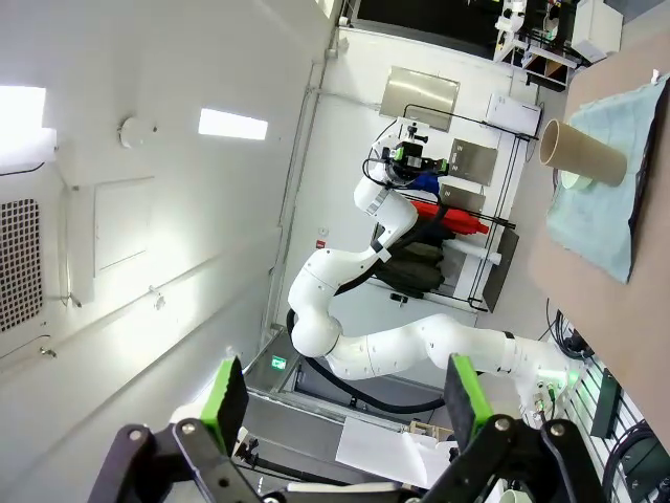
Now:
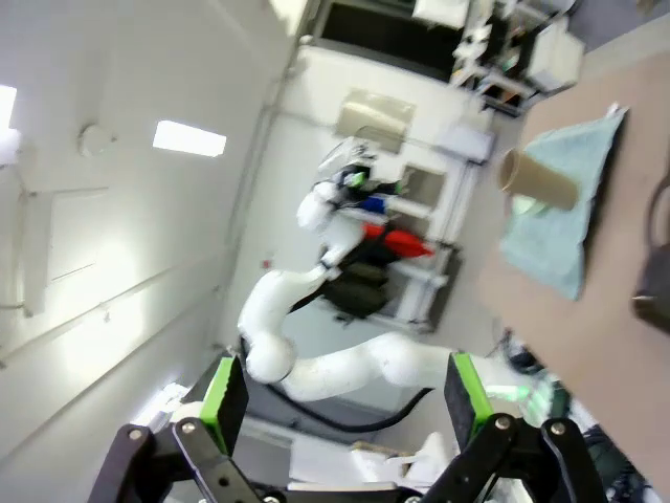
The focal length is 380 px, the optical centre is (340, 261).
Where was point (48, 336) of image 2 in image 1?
[98, 325]
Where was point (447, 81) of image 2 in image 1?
[489, 56]
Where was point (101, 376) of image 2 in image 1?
[152, 362]
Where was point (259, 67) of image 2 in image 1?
[299, 50]
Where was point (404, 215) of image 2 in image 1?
[458, 192]
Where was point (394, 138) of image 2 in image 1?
[441, 116]
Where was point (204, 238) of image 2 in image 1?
[254, 222]
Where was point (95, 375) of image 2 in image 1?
[147, 361]
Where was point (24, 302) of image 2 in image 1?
[72, 292]
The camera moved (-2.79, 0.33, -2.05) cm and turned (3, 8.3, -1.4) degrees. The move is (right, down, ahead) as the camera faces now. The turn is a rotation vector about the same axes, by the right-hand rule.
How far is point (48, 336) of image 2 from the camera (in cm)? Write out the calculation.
Match in image 1: (98, 325)
Lens distortion: too large to triangulate
Estimated depth ≈ 147.5 cm
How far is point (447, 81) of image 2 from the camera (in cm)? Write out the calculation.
Match in image 1: (489, 56)
Lens distortion: too large to triangulate
Estimated depth ≈ 392.3 cm
